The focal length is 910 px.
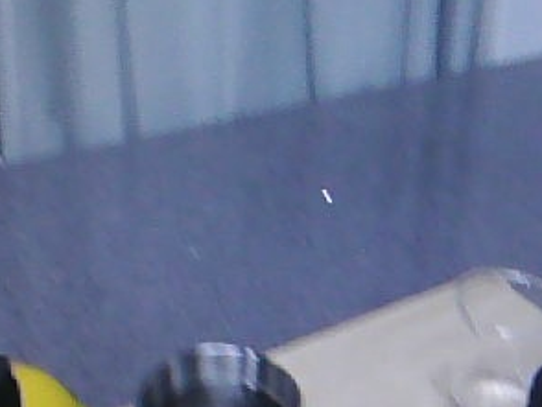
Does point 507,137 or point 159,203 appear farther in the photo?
point 507,137

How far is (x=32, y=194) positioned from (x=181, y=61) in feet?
0.625

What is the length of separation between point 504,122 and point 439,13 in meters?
0.159

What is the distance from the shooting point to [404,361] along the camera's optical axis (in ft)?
1.521

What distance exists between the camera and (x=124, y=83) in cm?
75.7

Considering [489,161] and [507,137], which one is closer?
[489,161]

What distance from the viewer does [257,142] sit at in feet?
2.467

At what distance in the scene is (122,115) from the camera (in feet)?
2.500

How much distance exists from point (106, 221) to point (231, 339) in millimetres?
160

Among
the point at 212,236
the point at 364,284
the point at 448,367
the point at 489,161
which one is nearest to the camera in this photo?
the point at 448,367

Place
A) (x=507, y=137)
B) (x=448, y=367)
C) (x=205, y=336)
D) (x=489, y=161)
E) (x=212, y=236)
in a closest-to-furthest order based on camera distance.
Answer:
(x=448, y=367) < (x=205, y=336) < (x=212, y=236) < (x=489, y=161) < (x=507, y=137)

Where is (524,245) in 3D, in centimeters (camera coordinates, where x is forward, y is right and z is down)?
(61.5, 17.1, 2.8)

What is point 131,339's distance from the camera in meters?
0.506

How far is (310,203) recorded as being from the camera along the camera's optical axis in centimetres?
65.9

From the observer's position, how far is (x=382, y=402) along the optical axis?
0.436 metres

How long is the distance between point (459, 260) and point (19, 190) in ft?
1.036

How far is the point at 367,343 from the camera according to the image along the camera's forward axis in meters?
0.477

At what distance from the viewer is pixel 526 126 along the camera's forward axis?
80.4 cm

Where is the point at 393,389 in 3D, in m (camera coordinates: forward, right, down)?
(0.445, 0.059, 0.090)

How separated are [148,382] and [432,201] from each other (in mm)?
436

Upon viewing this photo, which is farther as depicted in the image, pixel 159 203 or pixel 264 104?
pixel 264 104

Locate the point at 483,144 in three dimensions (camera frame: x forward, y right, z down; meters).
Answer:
(0.764, 0.180, -0.050)

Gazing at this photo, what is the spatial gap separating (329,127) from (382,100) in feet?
0.300
